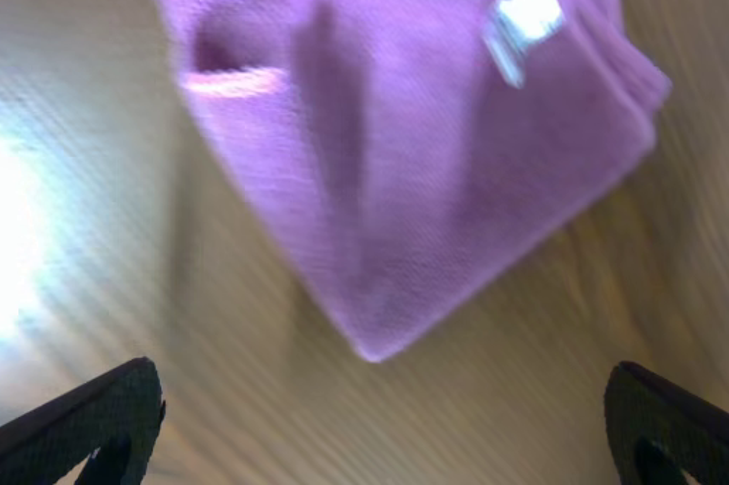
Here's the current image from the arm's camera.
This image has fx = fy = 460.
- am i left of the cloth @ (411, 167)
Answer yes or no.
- Yes
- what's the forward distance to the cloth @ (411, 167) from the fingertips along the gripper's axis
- Roughly 0.088 m
